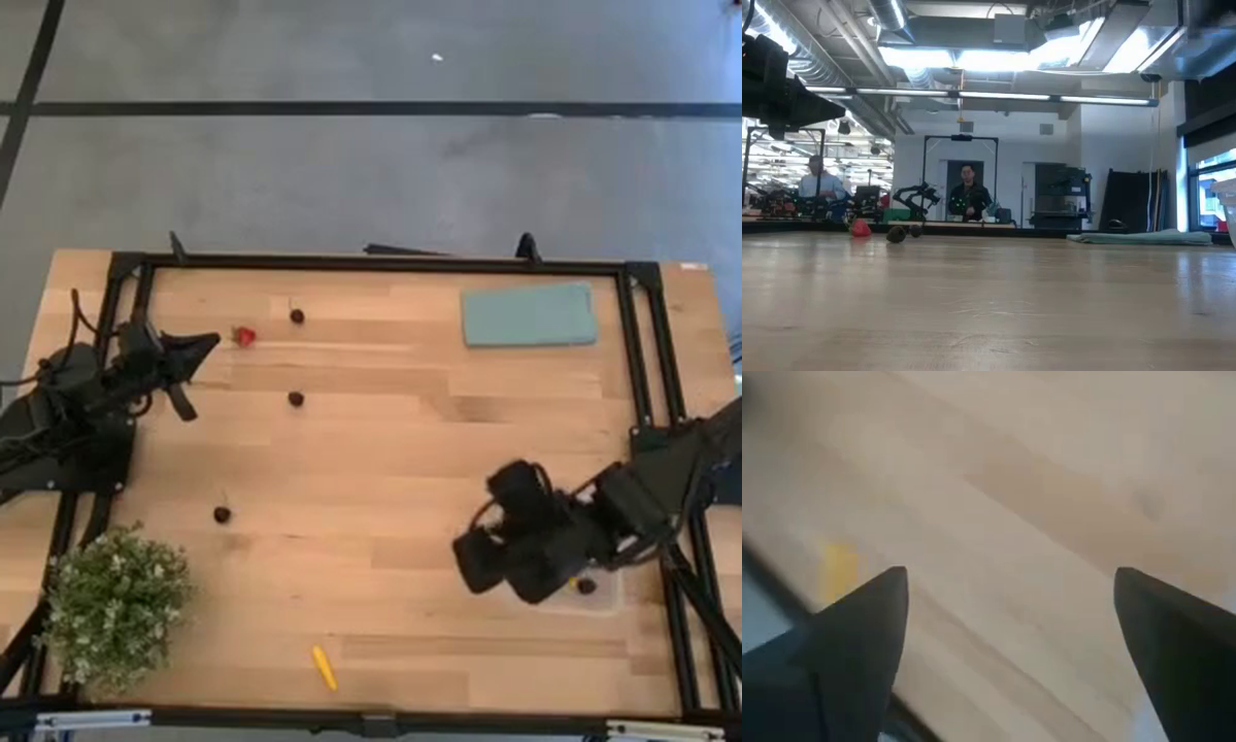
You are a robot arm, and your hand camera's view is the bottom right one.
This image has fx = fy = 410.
Looking at the image, how far left or right of the fingertips is the carrot-like stick @ (842, 565)? (in inches) Around 5.5 in left.
how far do I still have to push forward to be even with the carrot-like stick @ (842, 565)
(in inches) 9.3 in ahead.
